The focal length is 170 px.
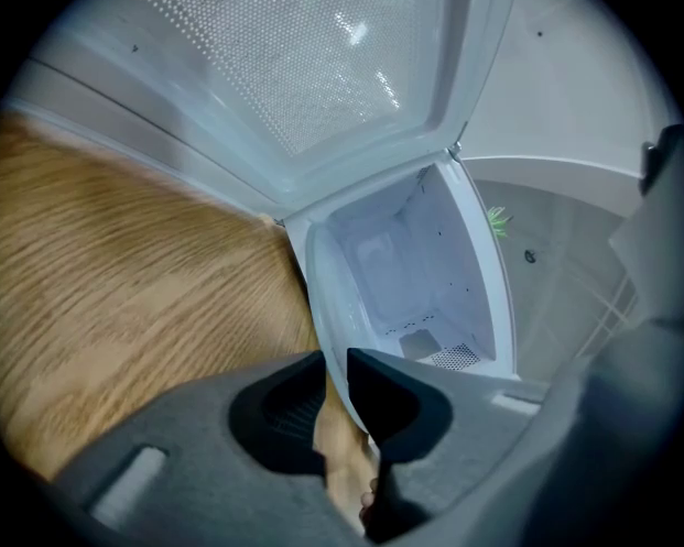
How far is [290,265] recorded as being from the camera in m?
0.22

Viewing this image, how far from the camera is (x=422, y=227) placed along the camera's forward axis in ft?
1.07

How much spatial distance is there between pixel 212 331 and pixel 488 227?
0.28m

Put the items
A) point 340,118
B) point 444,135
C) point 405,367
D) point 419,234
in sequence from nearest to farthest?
1. point 405,367
2. point 340,118
3. point 444,135
4. point 419,234

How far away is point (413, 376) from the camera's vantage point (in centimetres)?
5.9

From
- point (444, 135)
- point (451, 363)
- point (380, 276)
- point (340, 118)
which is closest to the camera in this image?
point (340, 118)

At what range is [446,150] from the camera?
15.5cm

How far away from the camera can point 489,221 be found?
0.515 feet

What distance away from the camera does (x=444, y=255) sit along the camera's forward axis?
0.938ft

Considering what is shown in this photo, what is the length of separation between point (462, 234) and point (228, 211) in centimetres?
26.6

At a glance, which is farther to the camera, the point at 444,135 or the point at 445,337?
the point at 445,337

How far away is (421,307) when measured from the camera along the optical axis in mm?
422

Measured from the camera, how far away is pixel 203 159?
73mm

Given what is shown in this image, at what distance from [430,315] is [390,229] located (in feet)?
0.82

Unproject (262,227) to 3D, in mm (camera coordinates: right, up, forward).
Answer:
(-96, 56, 185)

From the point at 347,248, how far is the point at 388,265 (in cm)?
12.2

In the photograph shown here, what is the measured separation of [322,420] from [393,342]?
257mm

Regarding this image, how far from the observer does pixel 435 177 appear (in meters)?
0.18

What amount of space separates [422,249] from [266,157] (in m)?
0.38

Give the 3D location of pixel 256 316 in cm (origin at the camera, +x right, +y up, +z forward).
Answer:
(-7.3, -3.7, 12.9)

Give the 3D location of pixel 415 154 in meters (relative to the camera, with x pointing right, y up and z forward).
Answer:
(0.081, 0.129, 0.149)

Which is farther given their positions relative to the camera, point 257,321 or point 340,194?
point 340,194

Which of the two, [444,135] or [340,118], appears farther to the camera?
[444,135]
